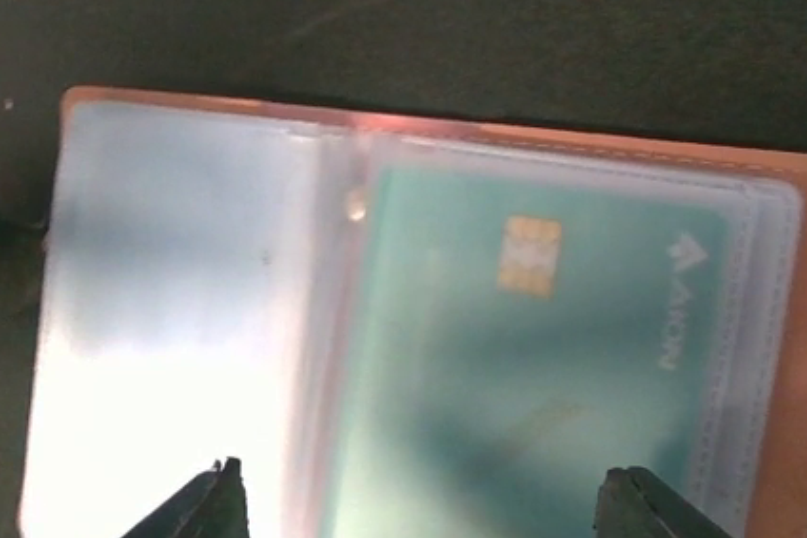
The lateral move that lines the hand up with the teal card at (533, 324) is 16 millimeters right.
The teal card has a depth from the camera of 110 millimeters.
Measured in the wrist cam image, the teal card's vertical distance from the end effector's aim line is 14 millimeters up.
